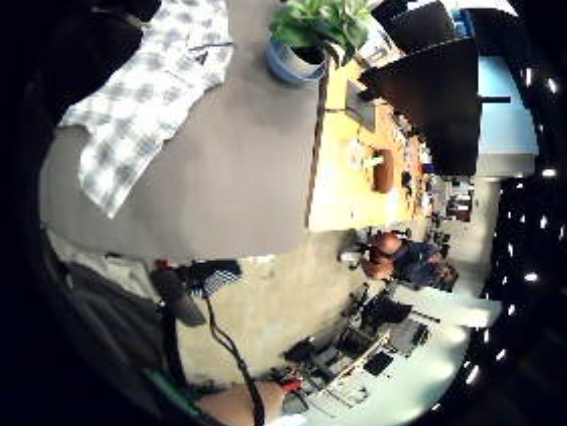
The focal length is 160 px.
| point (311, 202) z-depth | 48 cm. |
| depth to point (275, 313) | 185 cm. |
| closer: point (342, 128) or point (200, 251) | Point (200, 251). |
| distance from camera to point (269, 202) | 34 cm. |
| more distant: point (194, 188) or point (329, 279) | Point (329, 279). |
